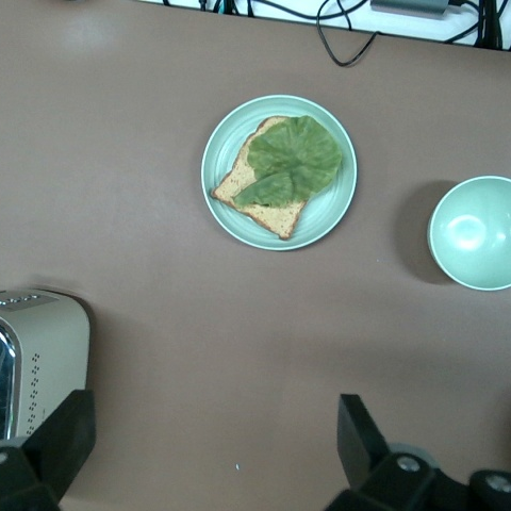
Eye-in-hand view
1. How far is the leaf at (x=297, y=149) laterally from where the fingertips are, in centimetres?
It comes to 7.9 cm right.
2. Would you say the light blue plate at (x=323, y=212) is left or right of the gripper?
Going by the photo, right.
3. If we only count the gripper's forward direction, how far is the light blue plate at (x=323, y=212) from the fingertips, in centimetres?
Around 38.3 cm forward.
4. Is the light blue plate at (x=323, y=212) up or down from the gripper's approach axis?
Move the gripper up.
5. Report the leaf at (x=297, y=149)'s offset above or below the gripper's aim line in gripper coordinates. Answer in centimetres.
It's 17.0 cm up.
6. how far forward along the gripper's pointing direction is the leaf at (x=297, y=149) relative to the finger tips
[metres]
0.374 m ahead.
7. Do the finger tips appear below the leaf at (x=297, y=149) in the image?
Yes.
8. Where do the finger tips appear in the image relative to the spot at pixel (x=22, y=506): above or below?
In the image, the finger tips are above the spot at pixel (x=22, y=506).
